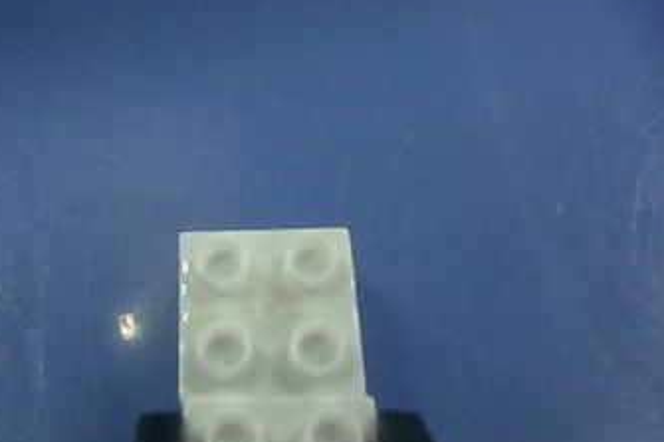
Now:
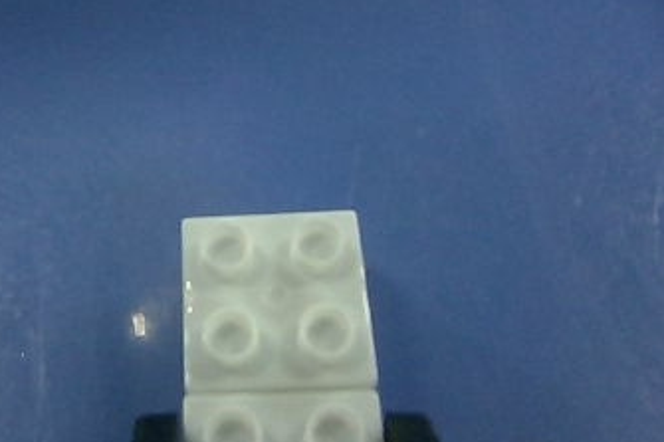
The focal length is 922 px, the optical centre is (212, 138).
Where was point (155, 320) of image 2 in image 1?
[150, 320]
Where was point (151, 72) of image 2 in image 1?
[147, 79]
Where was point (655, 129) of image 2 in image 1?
[635, 138]
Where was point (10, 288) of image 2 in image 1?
[10, 289]
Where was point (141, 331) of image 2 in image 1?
[137, 332]
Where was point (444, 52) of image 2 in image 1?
[433, 61]
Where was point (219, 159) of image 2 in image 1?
[213, 164]
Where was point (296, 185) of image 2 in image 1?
[288, 190]
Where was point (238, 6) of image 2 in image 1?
[233, 15]
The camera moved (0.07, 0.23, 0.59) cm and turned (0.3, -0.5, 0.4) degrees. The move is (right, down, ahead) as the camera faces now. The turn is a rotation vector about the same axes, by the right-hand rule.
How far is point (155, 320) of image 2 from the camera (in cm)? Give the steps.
Same point in image 1: (150, 320)
Lens distortion: small
Corrected for the turn = (150, 320) rotated by (-0.3, 0.5, -0.4) degrees = (159, 325)
Shift in y = 325 − 320 = 5 px, too small to triangulate
Estimated depth ≈ 17.9 cm
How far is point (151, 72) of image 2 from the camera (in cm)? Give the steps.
Same point in image 1: (147, 79)
Lens distortion: small
Corrected for the turn = (147, 79) rotated by (-0.3, 0.5, -0.4) degrees = (155, 84)
Shift in y = 84 − 72 = 12 px
Pixels from centre = 84 − 138 = -54 px
Depth = (focal length × move down − pixels from centre × move ahead) ÷ shift = (922 × 0.23 − (-54) × 0.59) ÷ 12 = (212.06 − (-31.86)) ÷ 12 = 243.92 ÷ 12 = 20.3 cm
